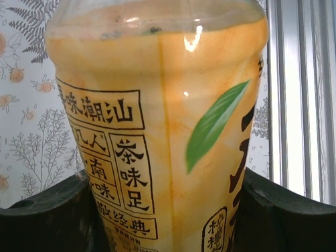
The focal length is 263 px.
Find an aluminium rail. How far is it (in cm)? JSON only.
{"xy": [304, 75], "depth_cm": 34.5}
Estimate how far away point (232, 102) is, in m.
0.07
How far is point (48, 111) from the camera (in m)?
0.34
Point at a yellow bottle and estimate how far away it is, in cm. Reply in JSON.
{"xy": [158, 123], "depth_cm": 6.1}
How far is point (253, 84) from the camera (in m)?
0.07
